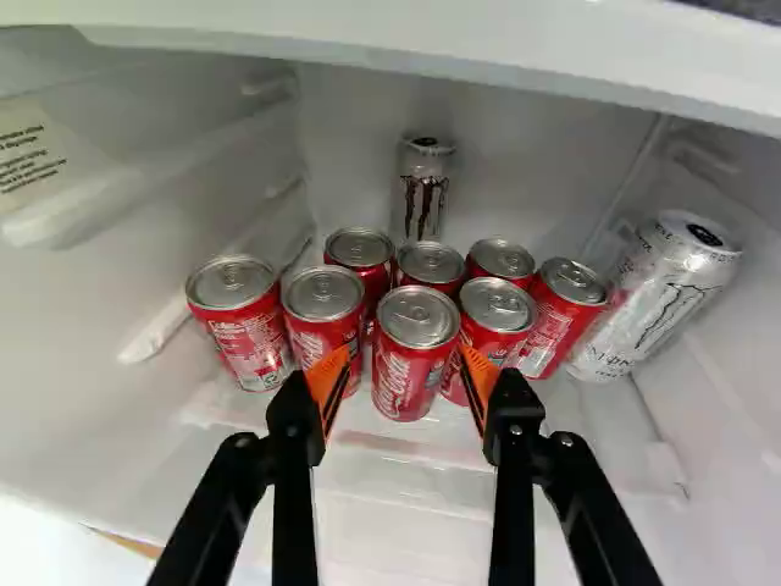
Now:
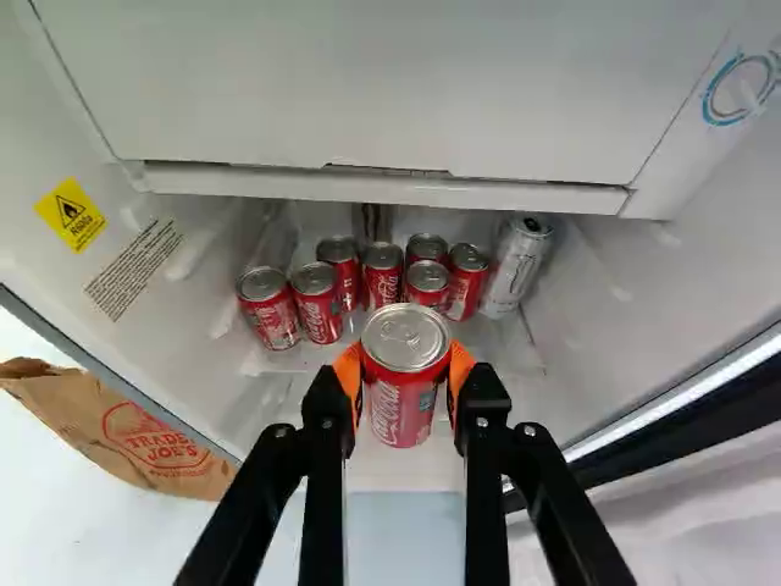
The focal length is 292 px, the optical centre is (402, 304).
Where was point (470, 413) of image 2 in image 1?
on the gripper
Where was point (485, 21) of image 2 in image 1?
out of view
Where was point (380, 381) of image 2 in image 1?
moved
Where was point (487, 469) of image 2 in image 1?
on the gripper
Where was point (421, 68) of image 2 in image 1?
out of view
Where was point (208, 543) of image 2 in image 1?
on the gripper
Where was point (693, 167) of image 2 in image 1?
out of view
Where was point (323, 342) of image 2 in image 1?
hidden
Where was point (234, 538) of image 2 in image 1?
on the gripper
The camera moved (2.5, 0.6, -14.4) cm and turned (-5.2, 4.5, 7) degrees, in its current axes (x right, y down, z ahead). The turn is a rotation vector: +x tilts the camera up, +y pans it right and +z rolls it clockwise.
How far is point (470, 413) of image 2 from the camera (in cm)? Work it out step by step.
In image 1: it moves with the camera, so can't triangulate
Estimated depth ≈ 12.9 cm
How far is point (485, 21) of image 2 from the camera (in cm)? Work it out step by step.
In image 1: out of view, so can't triangulate
Estimated depth ≈ 12.6 cm
